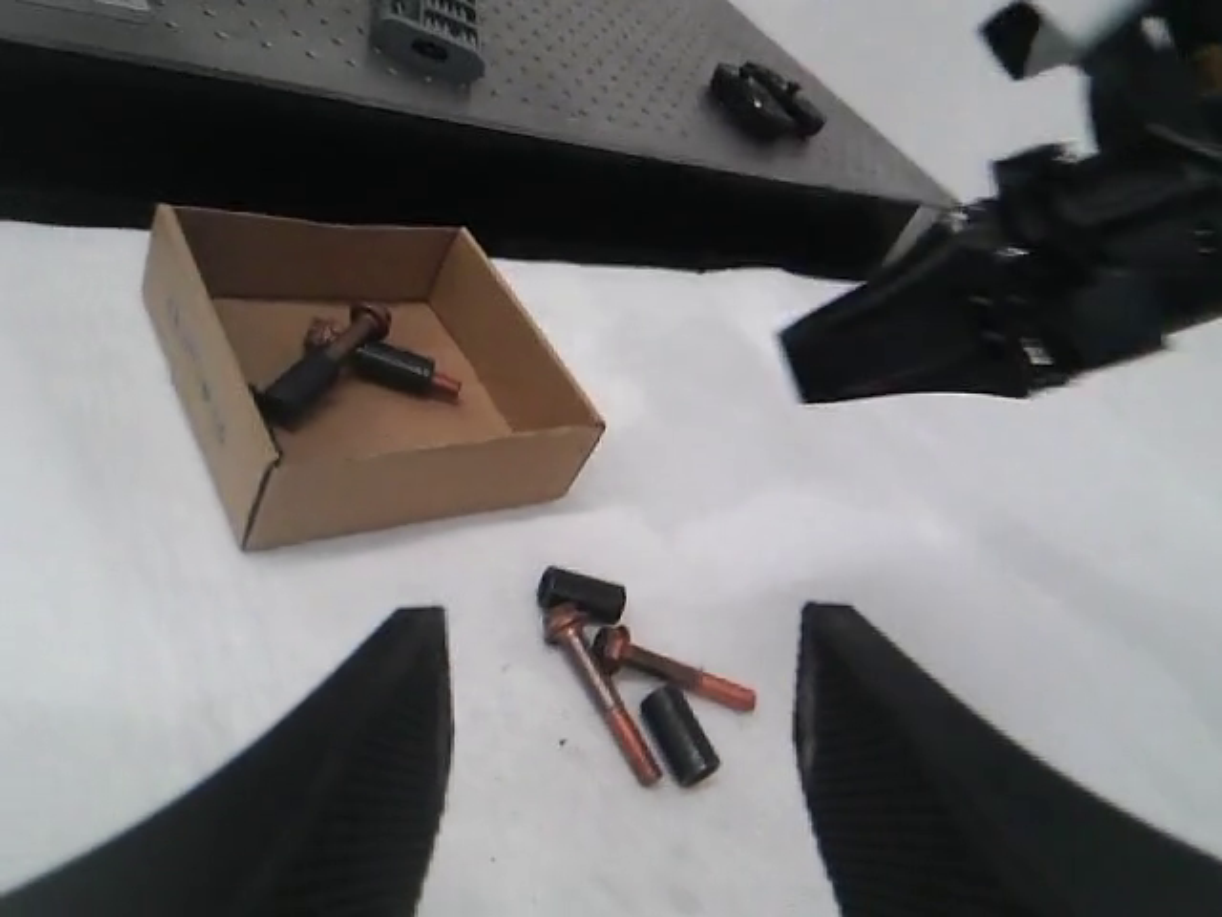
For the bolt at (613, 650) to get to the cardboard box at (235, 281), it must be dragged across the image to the left.
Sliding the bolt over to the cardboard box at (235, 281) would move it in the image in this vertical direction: up.
